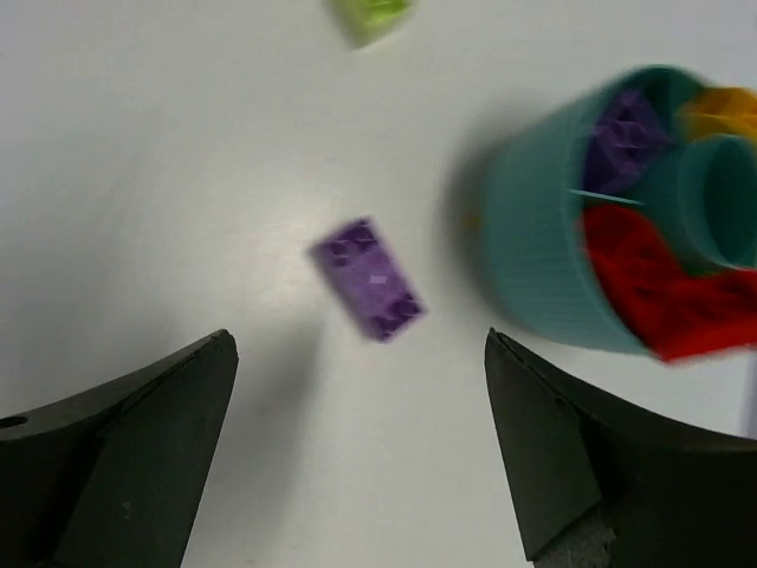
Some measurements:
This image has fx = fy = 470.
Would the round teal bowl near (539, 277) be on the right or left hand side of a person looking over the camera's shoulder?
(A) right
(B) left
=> (A)
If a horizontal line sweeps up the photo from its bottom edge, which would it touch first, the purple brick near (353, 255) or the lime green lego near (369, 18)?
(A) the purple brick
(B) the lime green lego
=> (A)
